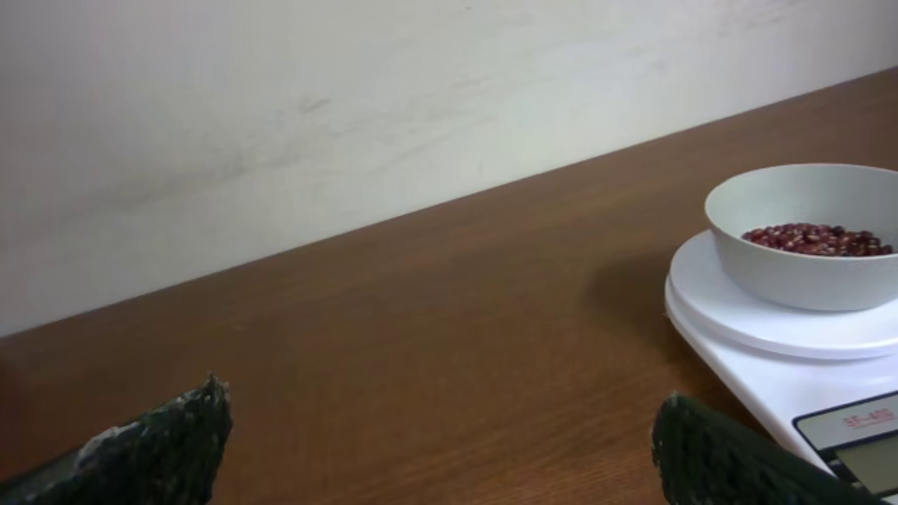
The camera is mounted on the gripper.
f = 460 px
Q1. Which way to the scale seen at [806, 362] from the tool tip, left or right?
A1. right

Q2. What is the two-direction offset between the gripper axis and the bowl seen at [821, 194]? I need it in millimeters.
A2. right: 257 millimeters, down: 28 millimeters

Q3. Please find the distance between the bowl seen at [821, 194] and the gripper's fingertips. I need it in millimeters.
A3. 344 millimeters

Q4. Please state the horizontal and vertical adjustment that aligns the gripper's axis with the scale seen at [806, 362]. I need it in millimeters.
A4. right: 200 millimeters, down: 94 millimeters

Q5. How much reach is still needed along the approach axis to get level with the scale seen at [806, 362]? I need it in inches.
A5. 5.1 inches

